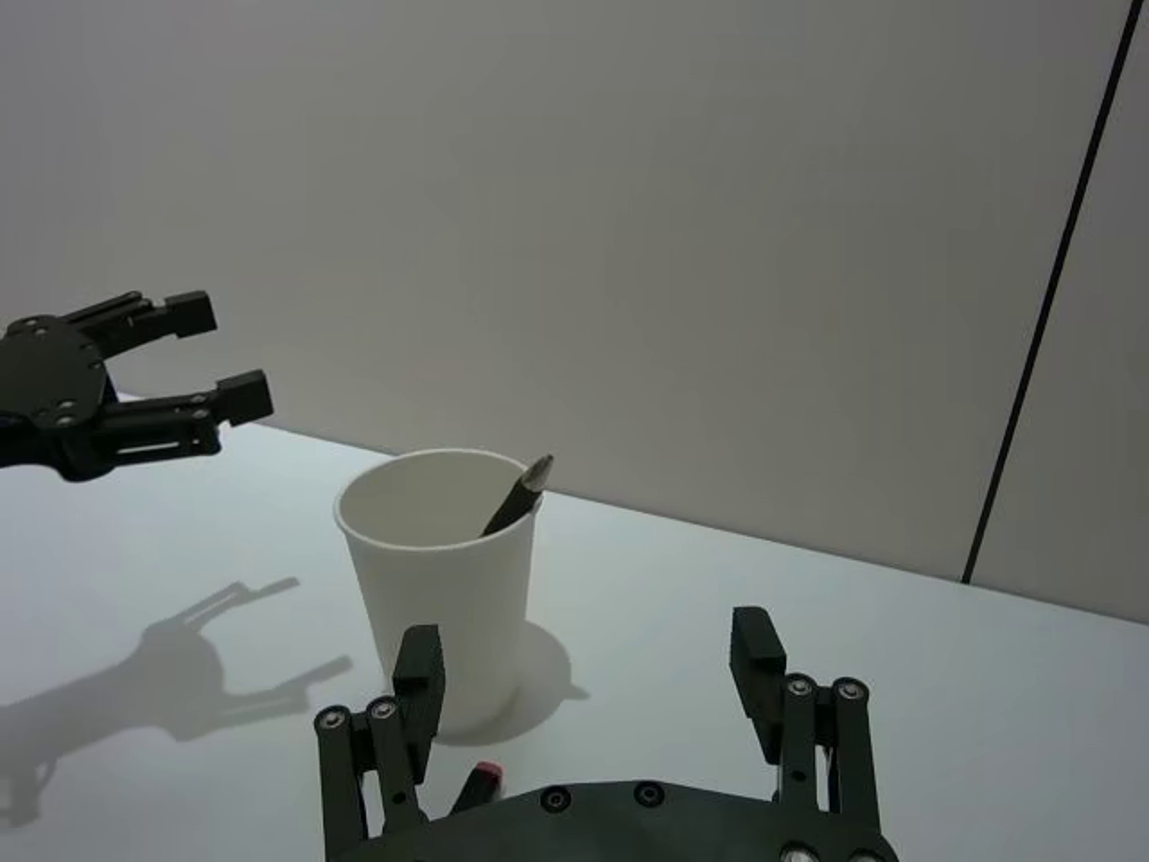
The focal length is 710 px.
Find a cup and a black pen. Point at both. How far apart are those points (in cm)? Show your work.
Cup: pixel (413, 516), depth: about 34.4 cm
Black pen: pixel (528, 485), depth: about 28.4 cm
Gap across the image: about 6.3 cm
Depth gap = 34.4 - 28.4 = 6.0 cm
Straight-line distance = sqrt(gap across the image^2 + depth gap^2) = sqrt(6.3^2 + 6.0^2) = 8.7 cm
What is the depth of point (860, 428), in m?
0.425
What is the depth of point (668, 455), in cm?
48.7
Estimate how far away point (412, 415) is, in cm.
56.7
